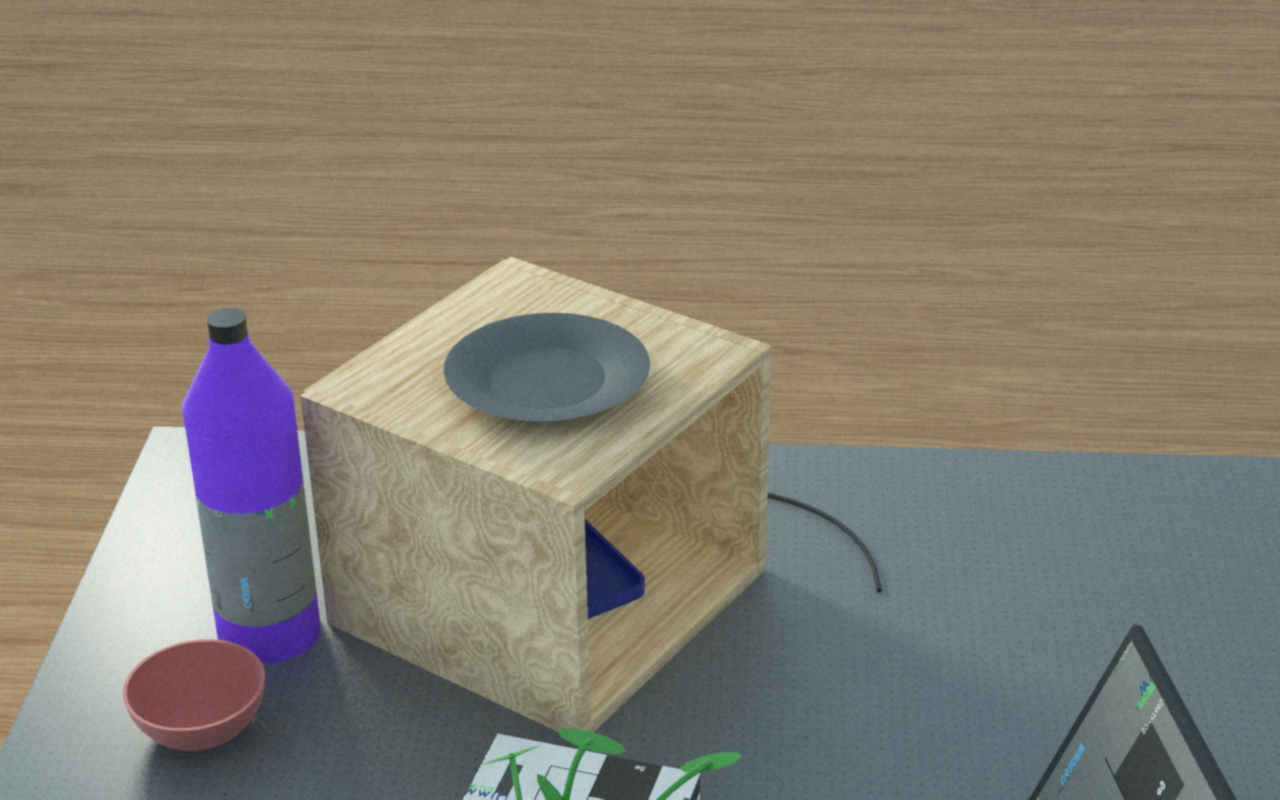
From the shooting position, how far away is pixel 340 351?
12.829 feet

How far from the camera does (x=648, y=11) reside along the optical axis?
5.24 meters

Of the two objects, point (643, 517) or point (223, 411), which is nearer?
point (223, 411)

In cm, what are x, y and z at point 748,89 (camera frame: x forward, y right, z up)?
(484.7, 24.6, 70.3)

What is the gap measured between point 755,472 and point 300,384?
2112 millimetres

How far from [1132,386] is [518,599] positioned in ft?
7.62

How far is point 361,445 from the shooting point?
5.563 feet

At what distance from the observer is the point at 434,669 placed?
177.7 cm

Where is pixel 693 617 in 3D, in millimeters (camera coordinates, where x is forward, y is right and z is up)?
(1818, 45, -185)

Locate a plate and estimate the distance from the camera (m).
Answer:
(546, 366), 1.738 m

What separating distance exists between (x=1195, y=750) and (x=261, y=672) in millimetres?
732

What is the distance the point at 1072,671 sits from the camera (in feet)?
5.81

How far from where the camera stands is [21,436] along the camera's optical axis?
3687 millimetres

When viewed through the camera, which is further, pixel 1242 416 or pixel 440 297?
pixel 440 297

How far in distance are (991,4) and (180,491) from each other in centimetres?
364.5

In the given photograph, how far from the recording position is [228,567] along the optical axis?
1.74 meters

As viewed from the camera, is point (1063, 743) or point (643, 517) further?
point (643, 517)

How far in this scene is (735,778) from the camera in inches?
65.69
